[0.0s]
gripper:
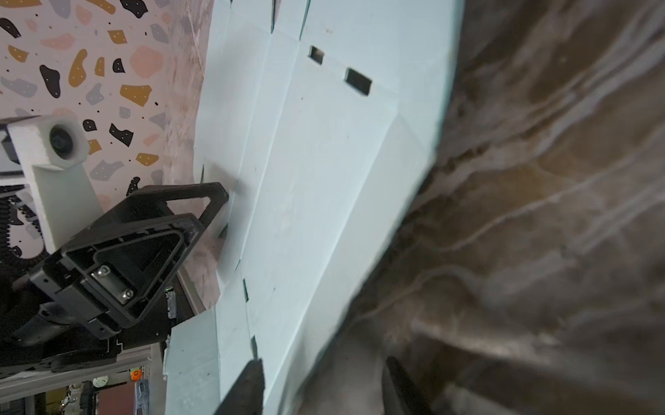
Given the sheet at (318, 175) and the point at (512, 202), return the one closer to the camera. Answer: the point at (512, 202)
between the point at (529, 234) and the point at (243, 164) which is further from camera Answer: the point at (243, 164)
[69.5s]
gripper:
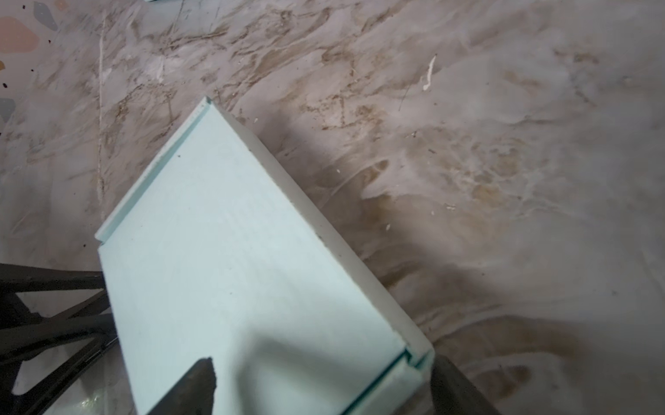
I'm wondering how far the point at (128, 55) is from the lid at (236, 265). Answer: 321 mm
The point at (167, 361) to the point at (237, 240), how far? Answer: 54 mm
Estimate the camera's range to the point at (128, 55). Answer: 309 mm
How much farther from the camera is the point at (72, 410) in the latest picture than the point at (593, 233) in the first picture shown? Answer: 129 mm
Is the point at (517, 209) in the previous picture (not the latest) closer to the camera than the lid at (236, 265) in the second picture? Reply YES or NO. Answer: YES
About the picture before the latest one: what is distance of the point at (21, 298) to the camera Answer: 212 mm
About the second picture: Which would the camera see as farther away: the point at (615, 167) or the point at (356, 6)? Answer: the point at (356, 6)
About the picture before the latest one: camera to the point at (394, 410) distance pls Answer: 76 mm
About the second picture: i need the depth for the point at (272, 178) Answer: 119 mm
